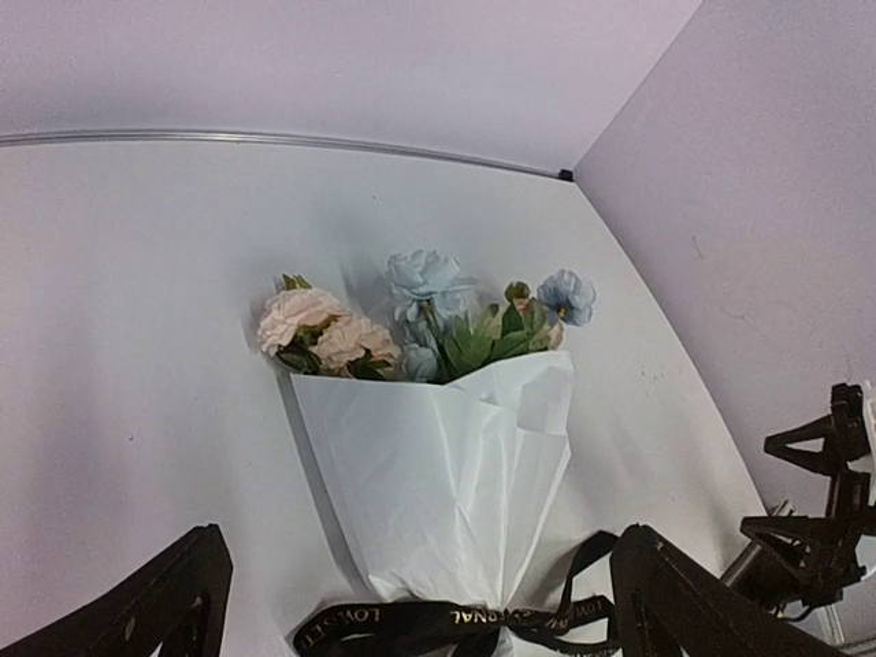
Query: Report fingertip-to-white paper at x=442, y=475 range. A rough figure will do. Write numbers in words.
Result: one hundred eighty-nine millimetres
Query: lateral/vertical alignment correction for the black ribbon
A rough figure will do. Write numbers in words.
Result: nineteen millimetres to the left, then two hundred two millimetres down
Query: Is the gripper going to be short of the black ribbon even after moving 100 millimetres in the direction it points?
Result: nope
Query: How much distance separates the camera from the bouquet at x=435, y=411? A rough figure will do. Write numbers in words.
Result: two hundred eighty-seven millimetres
